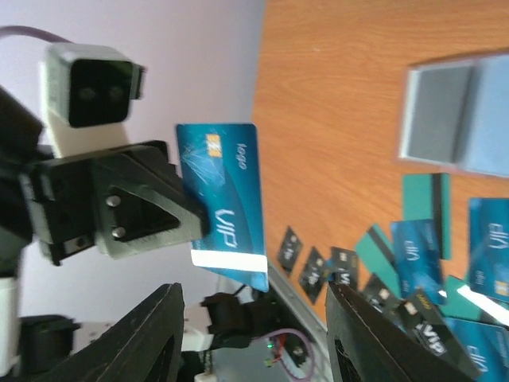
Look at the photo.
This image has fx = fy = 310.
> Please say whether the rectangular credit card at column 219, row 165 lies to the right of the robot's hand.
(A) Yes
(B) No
(B)
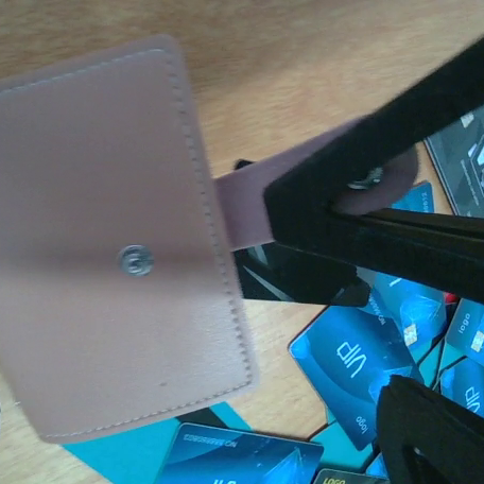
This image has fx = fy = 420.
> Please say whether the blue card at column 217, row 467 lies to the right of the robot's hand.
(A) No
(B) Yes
(B)
